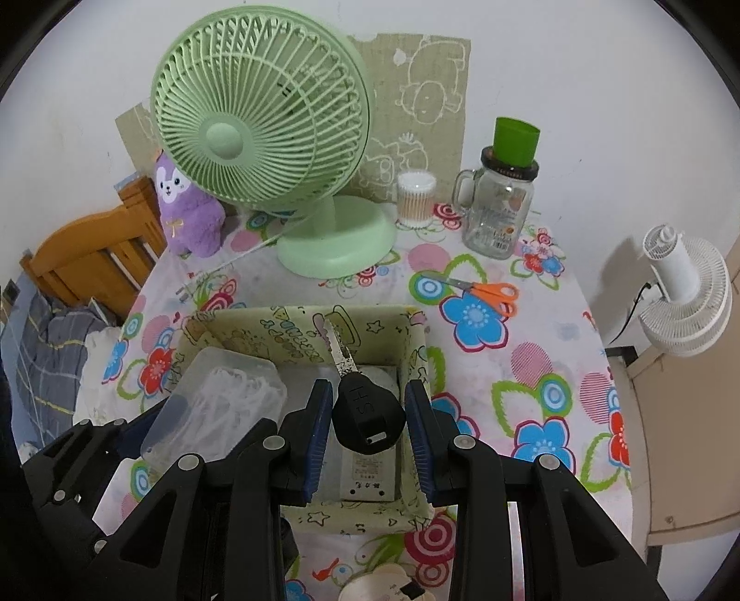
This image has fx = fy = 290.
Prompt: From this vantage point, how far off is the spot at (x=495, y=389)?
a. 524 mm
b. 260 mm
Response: b. 260 mm

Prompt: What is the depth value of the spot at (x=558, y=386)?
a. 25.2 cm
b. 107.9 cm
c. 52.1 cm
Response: a. 25.2 cm

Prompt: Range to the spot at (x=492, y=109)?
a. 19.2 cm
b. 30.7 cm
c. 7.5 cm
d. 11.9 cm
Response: b. 30.7 cm

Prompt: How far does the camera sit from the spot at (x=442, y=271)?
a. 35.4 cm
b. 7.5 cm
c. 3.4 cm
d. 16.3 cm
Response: a. 35.4 cm

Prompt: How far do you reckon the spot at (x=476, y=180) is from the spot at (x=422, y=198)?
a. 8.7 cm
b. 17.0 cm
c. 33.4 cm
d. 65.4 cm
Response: a. 8.7 cm

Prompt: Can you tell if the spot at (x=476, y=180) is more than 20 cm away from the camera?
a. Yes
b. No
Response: a. Yes

